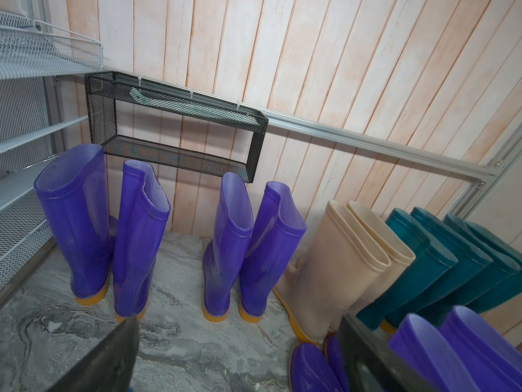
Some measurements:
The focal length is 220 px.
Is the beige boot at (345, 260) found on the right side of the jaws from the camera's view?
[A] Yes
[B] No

A

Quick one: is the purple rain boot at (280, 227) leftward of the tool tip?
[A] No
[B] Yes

A

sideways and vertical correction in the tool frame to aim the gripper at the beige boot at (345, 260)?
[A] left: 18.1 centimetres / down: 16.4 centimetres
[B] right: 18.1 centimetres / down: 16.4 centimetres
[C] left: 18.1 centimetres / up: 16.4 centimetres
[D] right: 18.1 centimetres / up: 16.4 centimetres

B

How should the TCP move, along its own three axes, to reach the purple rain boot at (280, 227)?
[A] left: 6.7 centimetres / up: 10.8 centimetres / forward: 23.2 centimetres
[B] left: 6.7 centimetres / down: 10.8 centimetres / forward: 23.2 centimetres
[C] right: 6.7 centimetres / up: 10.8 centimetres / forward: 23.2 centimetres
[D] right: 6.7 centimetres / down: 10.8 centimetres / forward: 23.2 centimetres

D

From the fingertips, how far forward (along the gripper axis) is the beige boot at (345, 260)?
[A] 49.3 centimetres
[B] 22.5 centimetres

B

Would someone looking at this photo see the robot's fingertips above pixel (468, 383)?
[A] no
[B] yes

B

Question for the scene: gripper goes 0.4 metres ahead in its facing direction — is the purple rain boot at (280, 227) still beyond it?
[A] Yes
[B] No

B

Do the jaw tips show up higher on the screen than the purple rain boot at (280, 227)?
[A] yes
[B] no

B

